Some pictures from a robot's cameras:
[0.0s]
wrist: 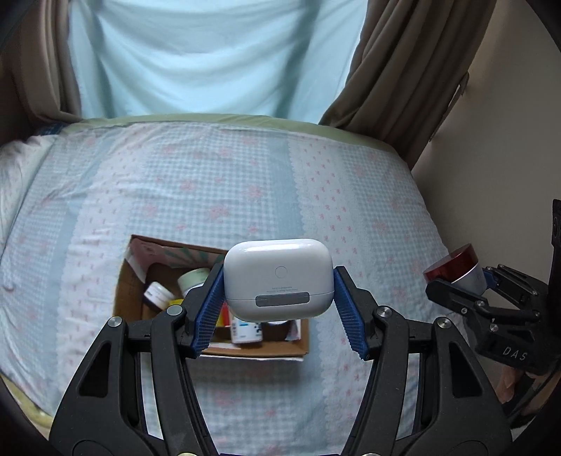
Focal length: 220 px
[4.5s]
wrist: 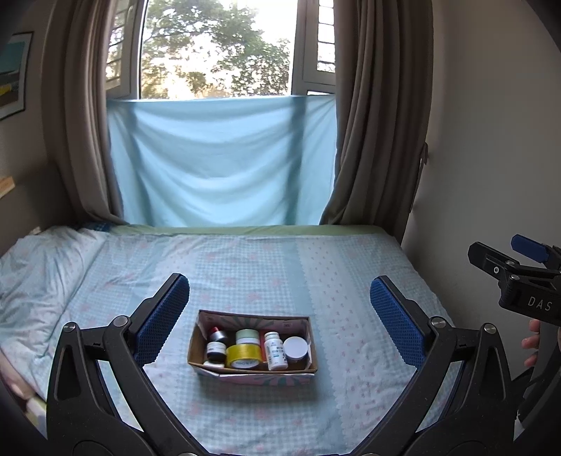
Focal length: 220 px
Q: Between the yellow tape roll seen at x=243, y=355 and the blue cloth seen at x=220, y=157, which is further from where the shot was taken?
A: The blue cloth
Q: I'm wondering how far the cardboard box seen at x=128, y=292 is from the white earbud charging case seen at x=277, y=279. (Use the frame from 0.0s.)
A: 34.8 cm
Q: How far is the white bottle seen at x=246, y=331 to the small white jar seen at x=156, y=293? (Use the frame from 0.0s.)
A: 16.9 cm
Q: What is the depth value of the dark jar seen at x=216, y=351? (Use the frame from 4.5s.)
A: 47.7 cm
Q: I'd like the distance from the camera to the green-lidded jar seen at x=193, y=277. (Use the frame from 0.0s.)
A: 33.9 cm
